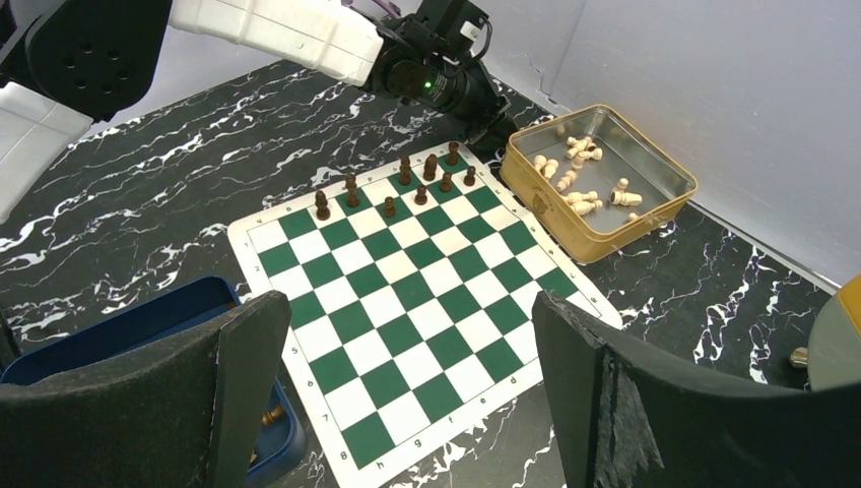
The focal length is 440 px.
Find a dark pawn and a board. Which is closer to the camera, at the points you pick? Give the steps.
Dark pawn: at (422, 188), depth ≈ 54.0 cm
Board: at (410, 285), depth ≈ 48.7 cm
Compare the depths: 48.7 < 54.0
Answer: board
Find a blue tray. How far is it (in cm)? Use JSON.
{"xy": [204, 299], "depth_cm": 43.2}
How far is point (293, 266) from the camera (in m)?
0.491
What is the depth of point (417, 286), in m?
0.487
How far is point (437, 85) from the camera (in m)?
0.488
